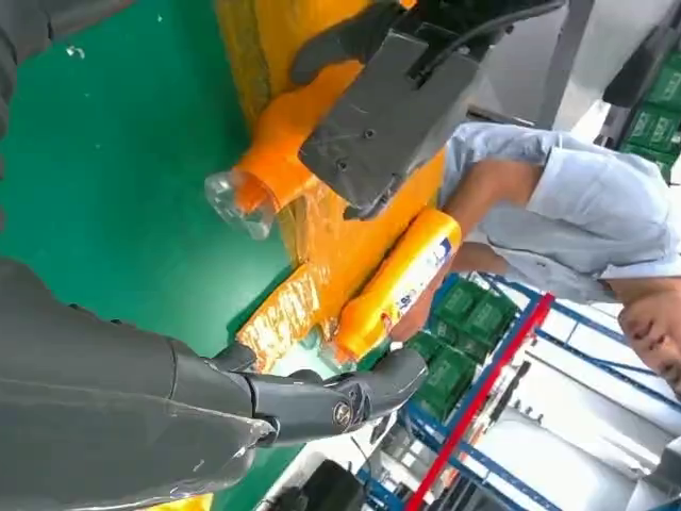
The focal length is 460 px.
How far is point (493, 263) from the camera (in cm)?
99.2
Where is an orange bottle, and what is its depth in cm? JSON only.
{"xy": [429, 242], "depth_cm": 64.0}
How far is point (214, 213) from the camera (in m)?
0.38
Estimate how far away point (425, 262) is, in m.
0.64
